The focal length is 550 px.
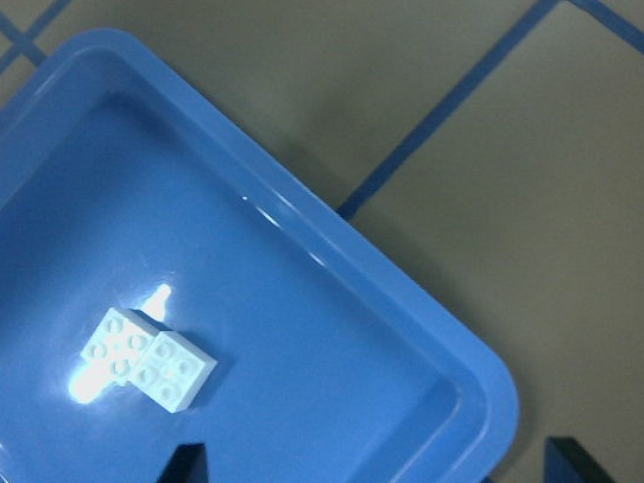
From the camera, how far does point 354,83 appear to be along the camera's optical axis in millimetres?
330

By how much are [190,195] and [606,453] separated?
0.268m

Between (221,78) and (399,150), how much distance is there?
0.119 meters

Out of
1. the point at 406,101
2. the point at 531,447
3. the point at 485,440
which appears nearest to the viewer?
the point at 485,440

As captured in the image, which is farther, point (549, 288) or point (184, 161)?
point (184, 161)

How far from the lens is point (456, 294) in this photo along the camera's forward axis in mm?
301

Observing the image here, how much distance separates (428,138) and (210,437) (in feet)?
0.686

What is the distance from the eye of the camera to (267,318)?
313 mm

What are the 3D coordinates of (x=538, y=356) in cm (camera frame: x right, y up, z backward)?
(11.5, -6.1, -28.9)

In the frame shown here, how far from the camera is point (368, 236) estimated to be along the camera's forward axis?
31.4 cm

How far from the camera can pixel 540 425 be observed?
11.18 inches

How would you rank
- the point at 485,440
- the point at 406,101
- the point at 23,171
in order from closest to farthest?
1. the point at 485,440
2. the point at 406,101
3. the point at 23,171

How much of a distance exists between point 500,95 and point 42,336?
0.997ft

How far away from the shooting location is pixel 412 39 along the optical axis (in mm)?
329

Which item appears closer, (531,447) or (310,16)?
(531,447)

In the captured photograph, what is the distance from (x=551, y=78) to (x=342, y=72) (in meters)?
0.120

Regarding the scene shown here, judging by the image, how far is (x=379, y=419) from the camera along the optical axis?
0.970 ft

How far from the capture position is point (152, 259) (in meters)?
0.329

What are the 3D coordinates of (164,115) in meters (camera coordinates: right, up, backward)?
(-0.094, 0.075, -0.333)

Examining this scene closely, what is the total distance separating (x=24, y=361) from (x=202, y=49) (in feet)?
0.717

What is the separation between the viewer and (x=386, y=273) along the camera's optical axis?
0.908 ft

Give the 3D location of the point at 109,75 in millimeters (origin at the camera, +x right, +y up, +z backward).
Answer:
(-129, 101, -340)

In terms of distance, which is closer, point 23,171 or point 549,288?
point 549,288
